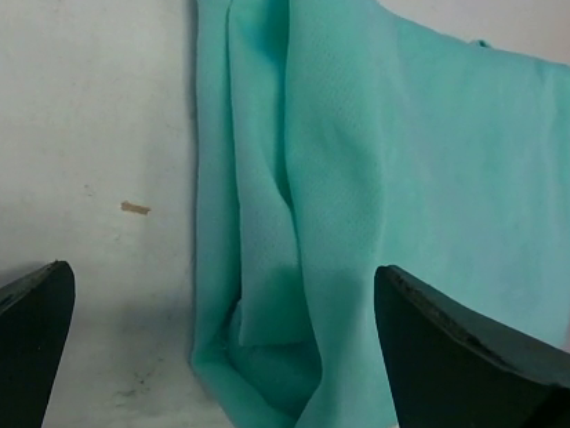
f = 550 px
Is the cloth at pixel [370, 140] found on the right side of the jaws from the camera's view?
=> yes
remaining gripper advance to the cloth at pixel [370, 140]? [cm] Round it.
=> ~5 cm
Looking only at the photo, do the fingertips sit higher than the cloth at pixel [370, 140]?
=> no
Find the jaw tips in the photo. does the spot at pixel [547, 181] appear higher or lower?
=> higher
